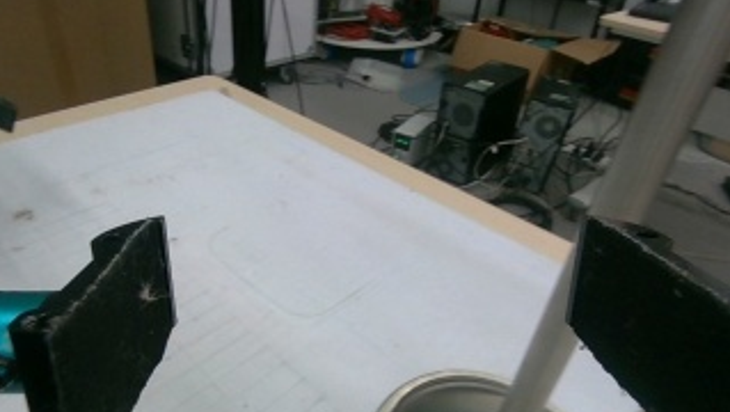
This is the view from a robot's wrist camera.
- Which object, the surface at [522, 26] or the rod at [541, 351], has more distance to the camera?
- The surface at [522, 26] is the farther one.
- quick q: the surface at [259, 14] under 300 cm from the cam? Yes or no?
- Yes
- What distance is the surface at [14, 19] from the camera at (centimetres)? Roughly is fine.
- Somewhere near 163 cm.
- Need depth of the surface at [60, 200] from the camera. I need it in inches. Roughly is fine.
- 19 in from the camera.
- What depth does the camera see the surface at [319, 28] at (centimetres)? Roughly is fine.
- Somewhere near 300 cm.
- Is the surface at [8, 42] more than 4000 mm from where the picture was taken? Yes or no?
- No
